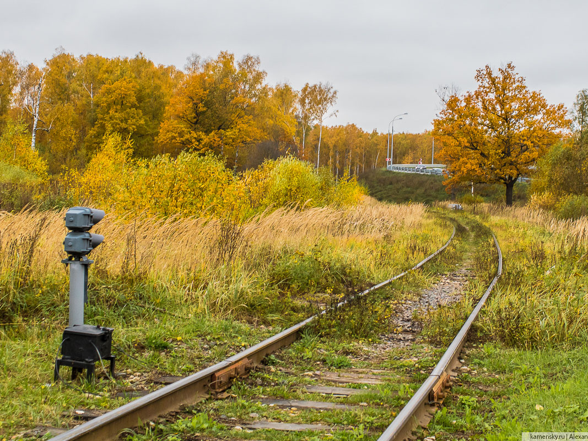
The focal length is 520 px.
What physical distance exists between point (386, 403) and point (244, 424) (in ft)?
3.70

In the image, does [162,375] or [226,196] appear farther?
[226,196]

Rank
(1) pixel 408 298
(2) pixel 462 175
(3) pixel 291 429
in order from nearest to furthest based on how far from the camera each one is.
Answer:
(3) pixel 291 429 → (1) pixel 408 298 → (2) pixel 462 175

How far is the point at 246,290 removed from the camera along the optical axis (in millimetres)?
7152

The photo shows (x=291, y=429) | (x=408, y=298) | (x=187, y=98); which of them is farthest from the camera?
(x=187, y=98)

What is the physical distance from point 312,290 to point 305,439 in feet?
17.2

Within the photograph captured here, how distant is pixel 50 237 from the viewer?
7.64 meters

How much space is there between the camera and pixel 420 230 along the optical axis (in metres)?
18.8

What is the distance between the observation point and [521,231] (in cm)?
1886

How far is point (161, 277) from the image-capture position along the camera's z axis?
7099 millimetres

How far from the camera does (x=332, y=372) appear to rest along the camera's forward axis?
195 inches

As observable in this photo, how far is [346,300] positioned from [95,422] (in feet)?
15.0

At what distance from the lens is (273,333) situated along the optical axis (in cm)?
600

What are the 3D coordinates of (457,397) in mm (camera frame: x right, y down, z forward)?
(1341, 1451, 4235)

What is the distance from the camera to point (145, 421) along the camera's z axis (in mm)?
3592

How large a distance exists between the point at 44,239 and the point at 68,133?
4711cm

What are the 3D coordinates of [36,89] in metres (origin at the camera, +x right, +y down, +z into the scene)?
(-28.69, -14.60, 58.01)

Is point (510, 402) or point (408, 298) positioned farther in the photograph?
point (408, 298)

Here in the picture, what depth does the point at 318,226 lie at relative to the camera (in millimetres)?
13236

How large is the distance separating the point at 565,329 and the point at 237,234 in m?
5.11

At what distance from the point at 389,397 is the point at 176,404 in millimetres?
1662

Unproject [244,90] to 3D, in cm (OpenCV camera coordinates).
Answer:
(-531, -1397, 5550)
